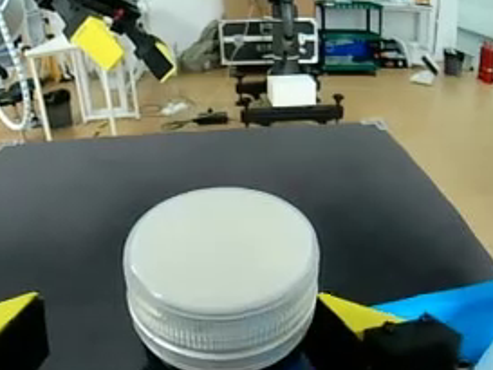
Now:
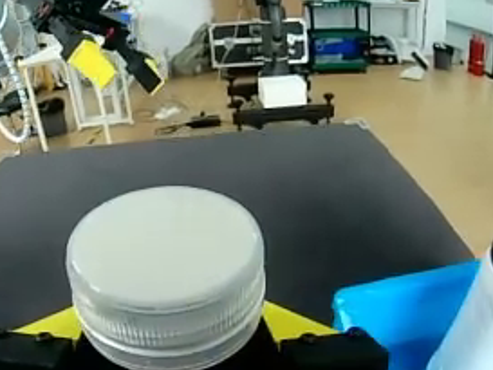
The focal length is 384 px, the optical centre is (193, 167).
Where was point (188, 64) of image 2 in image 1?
[197, 60]
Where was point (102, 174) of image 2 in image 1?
[105, 165]
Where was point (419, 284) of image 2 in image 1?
[459, 300]
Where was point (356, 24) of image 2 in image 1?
[367, 26]
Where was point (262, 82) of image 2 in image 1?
[272, 80]
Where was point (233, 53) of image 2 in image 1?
[243, 50]
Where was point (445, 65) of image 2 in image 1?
[455, 71]
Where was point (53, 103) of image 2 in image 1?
[59, 95]
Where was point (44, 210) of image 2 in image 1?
[41, 203]
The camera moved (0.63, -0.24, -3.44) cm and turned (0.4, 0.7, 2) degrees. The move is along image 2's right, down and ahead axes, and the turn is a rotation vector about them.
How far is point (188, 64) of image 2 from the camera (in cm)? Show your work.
In image 1: (197, 60)
Lens distortion: small
Corrected for the turn = (197, 60) rotated by (-0.4, -0.7, -2) degrees = (189, 63)
Disparity in x = 189 - 188 = 1 px, too small to triangulate
Estimated depth: about 394.7 cm
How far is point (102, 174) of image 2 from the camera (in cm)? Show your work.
In image 1: (105, 165)
Lens distortion: small
Corrected for the turn = (105, 165) rotated by (-0.4, -0.7, -2) degrees = (100, 171)
Disparity in y = 171 - 174 = -3 px, too small to triangulate
Estimated depth: about 58.0 cm
